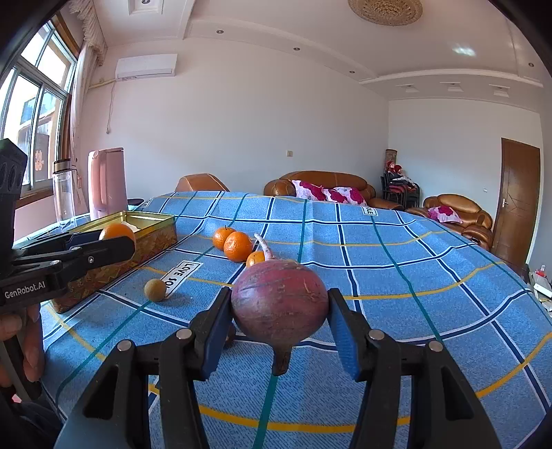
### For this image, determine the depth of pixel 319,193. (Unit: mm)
2604 mm

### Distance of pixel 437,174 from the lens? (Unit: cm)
304.8 cm

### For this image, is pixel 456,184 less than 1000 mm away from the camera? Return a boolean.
false

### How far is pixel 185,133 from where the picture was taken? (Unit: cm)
220.6 cm

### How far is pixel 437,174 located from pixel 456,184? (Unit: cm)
44.0 cm

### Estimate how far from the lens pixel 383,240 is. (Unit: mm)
376 mm

